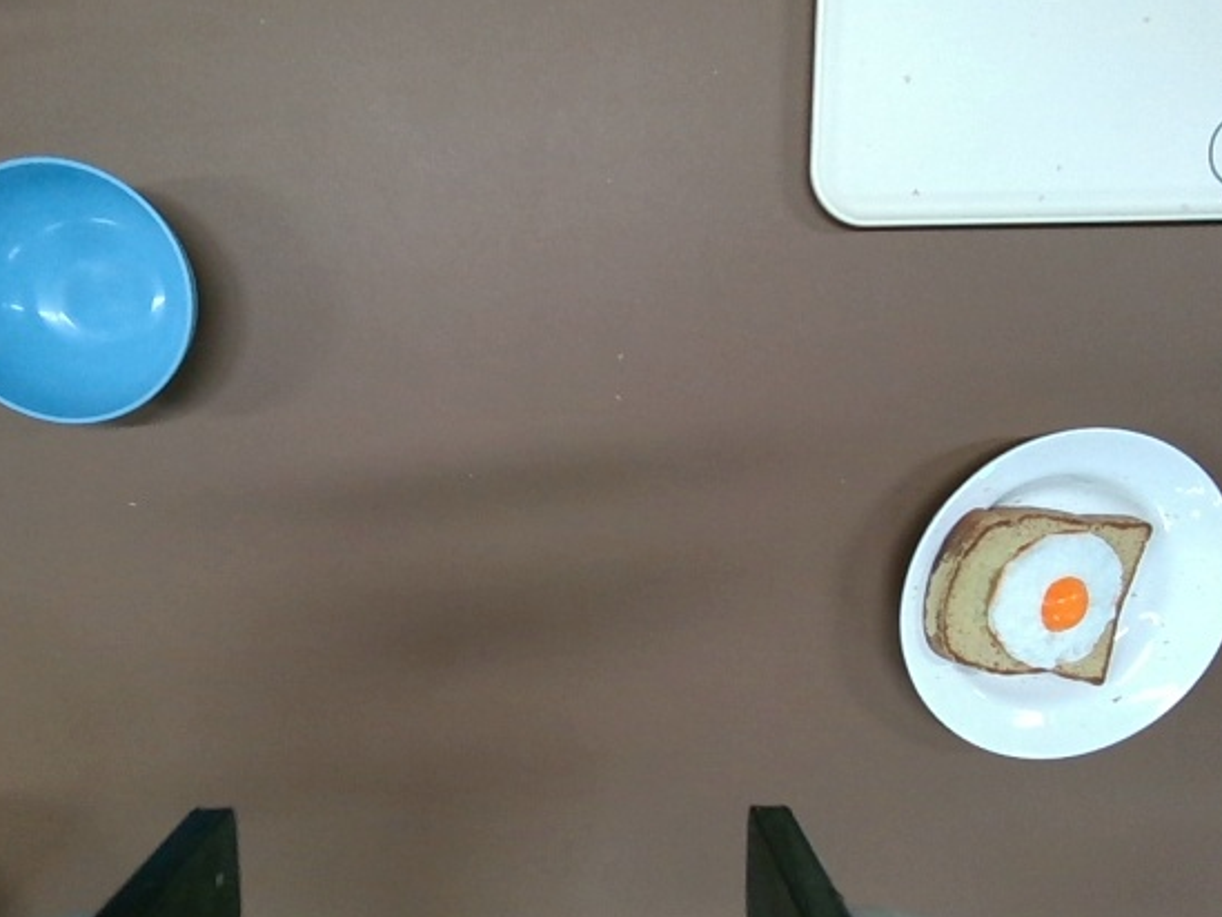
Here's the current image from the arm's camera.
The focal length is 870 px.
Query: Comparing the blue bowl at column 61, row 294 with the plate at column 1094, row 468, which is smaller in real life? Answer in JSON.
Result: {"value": "blue bowl"}
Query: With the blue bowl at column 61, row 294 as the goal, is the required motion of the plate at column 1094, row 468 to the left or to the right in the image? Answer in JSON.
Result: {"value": "left"}
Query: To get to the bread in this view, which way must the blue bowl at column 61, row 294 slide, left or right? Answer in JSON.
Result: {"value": "right"}
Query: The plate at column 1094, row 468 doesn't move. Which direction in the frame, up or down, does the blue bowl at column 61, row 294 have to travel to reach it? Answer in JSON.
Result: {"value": "down"}
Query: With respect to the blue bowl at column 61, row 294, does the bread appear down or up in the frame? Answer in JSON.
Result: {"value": "down"}
